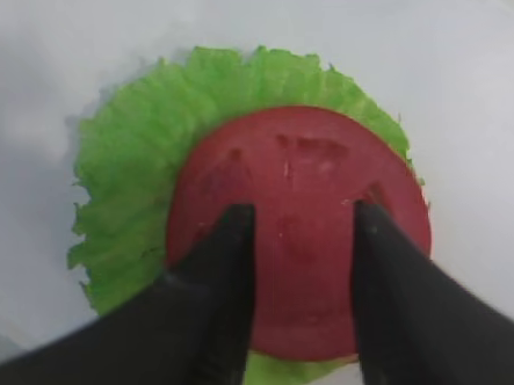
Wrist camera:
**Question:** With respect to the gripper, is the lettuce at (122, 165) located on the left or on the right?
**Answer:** For the lettuce at (122, 165), it's left.

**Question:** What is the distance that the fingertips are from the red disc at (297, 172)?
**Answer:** 59 mm in a straight line.

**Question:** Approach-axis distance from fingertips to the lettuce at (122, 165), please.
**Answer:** 67 mm from the fingertips.

